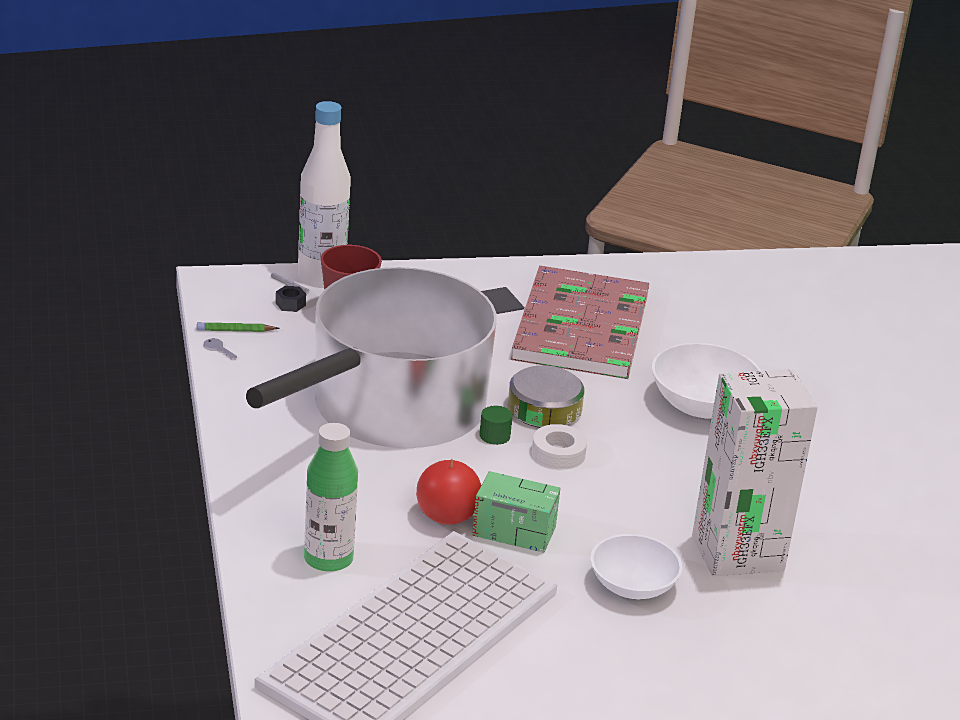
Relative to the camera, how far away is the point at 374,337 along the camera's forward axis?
90.89 inches

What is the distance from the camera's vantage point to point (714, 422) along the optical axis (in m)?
1.986

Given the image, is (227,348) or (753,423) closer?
(753,423)

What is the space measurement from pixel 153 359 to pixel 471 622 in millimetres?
2085

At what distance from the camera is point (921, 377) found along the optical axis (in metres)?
2.377

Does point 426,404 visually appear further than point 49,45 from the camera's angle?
No

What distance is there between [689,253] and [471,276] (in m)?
0.302

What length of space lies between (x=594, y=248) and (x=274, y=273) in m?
1.176

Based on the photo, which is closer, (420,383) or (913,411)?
(420,383)

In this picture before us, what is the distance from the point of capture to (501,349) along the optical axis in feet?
7.733

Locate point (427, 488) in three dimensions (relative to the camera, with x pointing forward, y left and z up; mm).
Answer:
(2027, 54, -131)

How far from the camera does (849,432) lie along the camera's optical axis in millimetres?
2263

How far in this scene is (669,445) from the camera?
2212mm

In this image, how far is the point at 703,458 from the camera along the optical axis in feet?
7.204

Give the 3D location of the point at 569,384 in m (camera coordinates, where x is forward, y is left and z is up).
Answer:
(2.238, -0.101, -0.028)

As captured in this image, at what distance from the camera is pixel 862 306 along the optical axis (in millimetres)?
2511

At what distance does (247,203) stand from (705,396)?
7.627 ft
